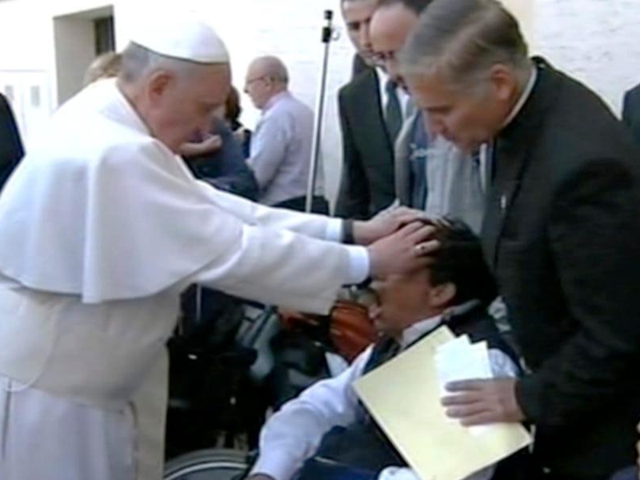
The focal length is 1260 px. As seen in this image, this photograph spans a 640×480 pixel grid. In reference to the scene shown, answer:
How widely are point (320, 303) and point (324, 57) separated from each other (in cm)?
349

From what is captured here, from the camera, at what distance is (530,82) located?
198 centimetres

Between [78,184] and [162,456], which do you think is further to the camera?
[162,456]

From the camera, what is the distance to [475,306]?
7.76 feet

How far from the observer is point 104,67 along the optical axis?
159 inches

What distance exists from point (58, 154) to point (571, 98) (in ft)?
3.25

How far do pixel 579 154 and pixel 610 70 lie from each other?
2272mm

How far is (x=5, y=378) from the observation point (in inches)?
101

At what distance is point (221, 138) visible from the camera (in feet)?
15.7

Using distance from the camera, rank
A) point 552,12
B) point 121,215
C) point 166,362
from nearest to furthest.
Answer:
point 121,215 < point 166,362 < point 552,12

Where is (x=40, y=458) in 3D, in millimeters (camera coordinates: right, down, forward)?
(-584, 457, 2636)

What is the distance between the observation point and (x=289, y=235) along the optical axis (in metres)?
2.45

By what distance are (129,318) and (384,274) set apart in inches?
20.4

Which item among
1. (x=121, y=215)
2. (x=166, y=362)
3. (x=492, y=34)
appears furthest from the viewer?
(x=166, y=362)

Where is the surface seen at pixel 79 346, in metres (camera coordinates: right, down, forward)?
(-0.48, 0.21, 2.52)

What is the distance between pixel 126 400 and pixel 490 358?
0.89 metres

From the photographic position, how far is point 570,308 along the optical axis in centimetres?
195

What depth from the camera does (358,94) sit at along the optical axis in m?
3.56

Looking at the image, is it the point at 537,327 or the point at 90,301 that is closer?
the point at 537,327

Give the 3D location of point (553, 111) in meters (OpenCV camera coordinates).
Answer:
(0.36, -0.20, 1.96)

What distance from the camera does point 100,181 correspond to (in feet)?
7.74

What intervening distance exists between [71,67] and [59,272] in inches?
322

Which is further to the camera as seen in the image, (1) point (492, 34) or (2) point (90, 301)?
(2) point (90, 301)
